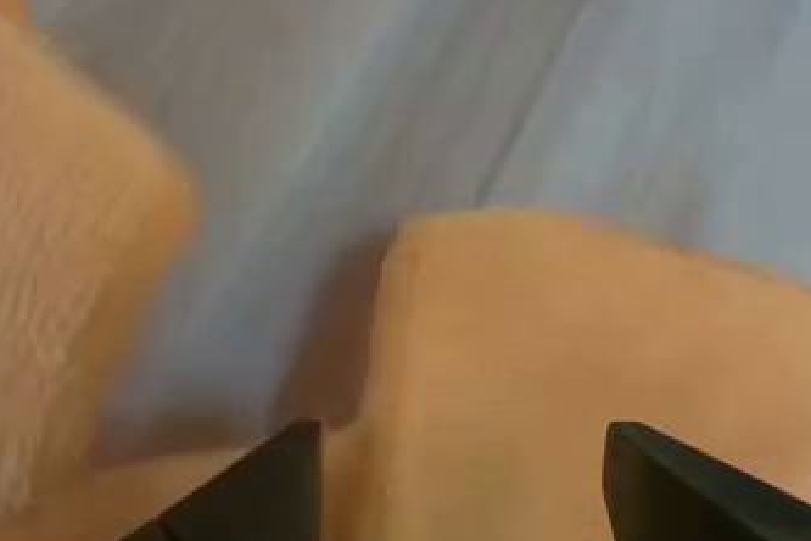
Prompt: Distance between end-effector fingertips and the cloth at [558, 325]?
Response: Approximately 4.0 cm

